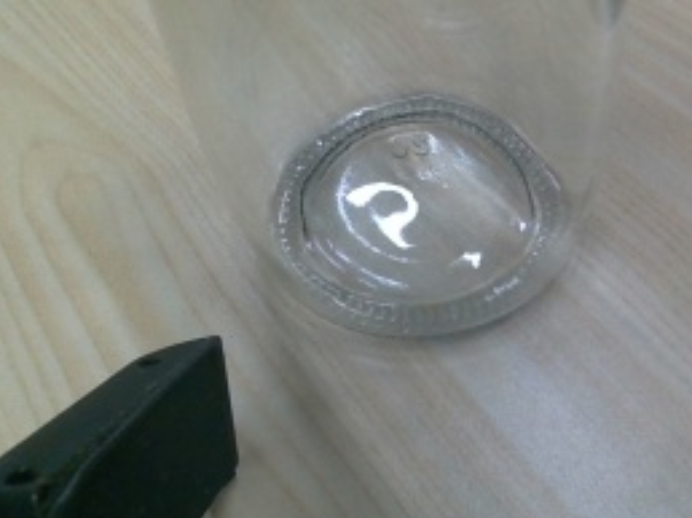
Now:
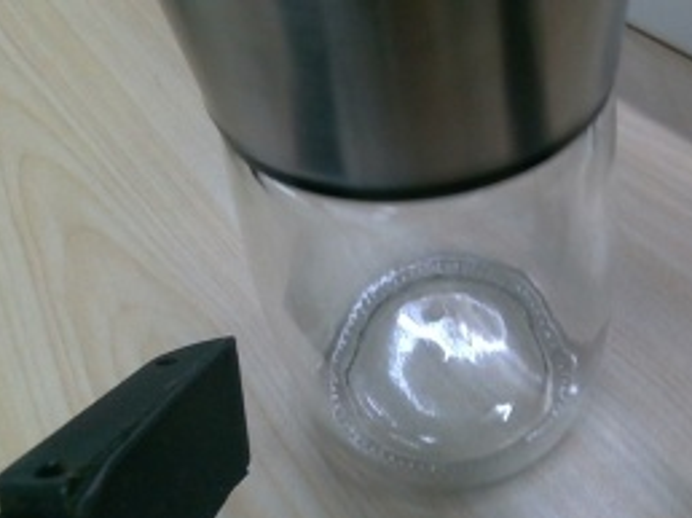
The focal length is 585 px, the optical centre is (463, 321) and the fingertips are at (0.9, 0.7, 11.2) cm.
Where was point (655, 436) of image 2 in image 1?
[654, 288]
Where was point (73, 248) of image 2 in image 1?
out of view
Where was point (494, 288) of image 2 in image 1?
[472, 131]
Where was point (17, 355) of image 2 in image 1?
out of view
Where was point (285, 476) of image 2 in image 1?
[223, 325]
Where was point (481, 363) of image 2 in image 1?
[455, 206]
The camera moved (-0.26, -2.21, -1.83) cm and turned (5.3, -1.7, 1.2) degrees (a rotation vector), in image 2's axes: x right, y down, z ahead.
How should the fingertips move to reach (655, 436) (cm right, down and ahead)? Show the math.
Match in image 1: (654, 288)
Lens distortion: small
Without the rotation = (654, 288) rotated by (-5.3, 1.7, -1.2) degrees = (673, 338)
Shift in y = 338 - 436 = -98 px
Pixels from centre = 338 - 321 = 17 px
Depth = (focal length * move down - pixels from centre * move ahead) / shift = (585 * (-2.21) - 17 * (-1.83)) / (-98) = (-1292.85 - (-31.11)) / (-98) = -1261.74 / (-98) = 12.9 cm
Right of the camera = (x - centre x) * depth / focal length = (655 - 463) * 12.9 / 585 = 4.2 cm
Down from the camera = (y - centre y) * depth / focal length = (436 - 321) * 12.9 / 585 = 2.5 cm
Offset = (right, down, depth) - fingertips = (4.2, 2.5, 12.9) - (0.9, 0.7, 11.2) = (3.3, 1.8, 1.7) cm
Between the fingers? no
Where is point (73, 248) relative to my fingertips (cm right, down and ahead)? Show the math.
Match in image 1: out of view, so can't triangulate
Depth by eye ~ 16.5 cm
Right of the camera = (x - centre x) * depth / focal length = (73 - 463) * 16.5 / 585 = -11.0 cm
Down from the camera = (y - centre y) * depth / focal length = (248 - 321) * 16.5 / 585 = -2.1 cm
Offset = (right, down, depth) - fingertips = (-11.0, -2.1, 16.5) - (0.9, 0.7, 11.2) = (-11.9, -2.8, 5.3) cm
Between the fingers? no
